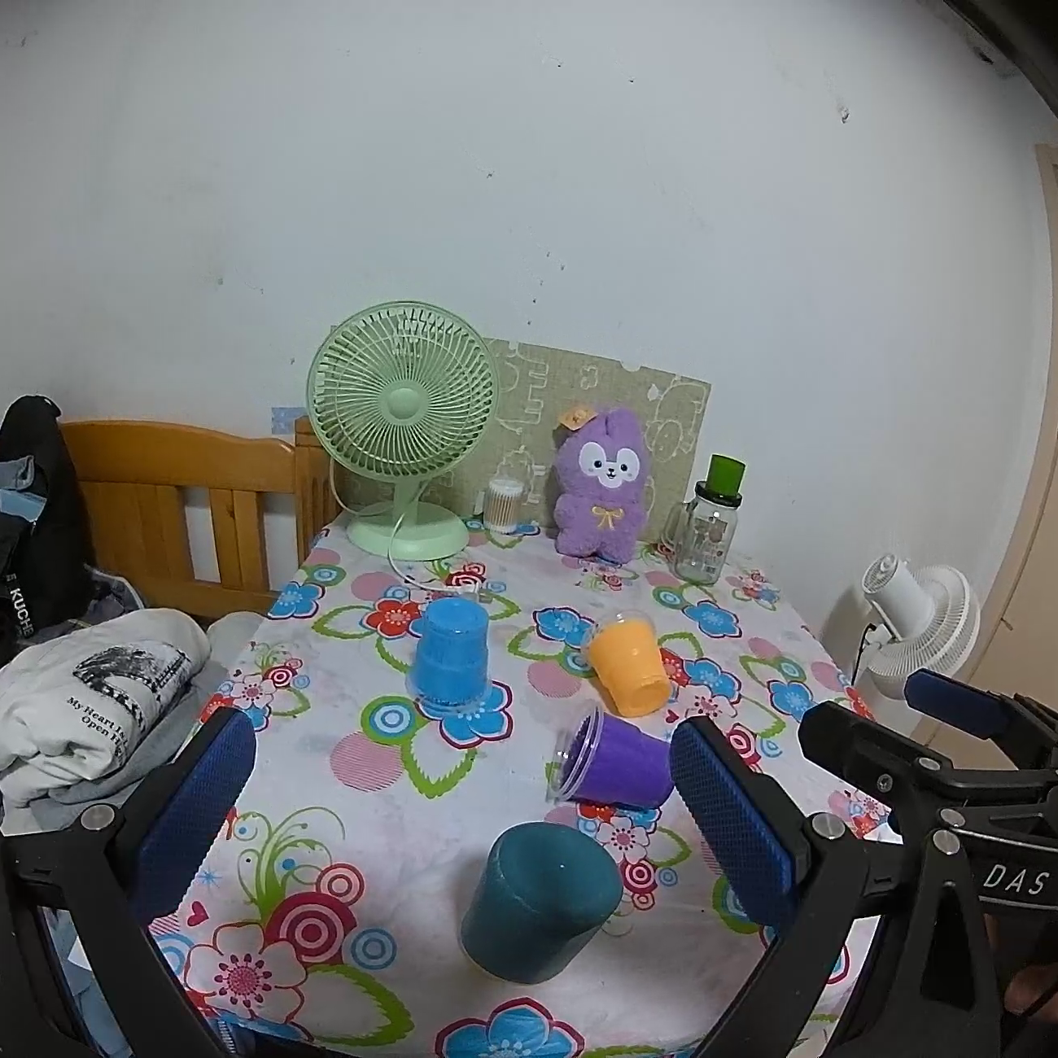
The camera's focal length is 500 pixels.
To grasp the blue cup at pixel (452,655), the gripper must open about 6.1cm.
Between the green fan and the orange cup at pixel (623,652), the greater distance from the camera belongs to the green fan.
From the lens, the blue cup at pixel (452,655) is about 40.3cm away.
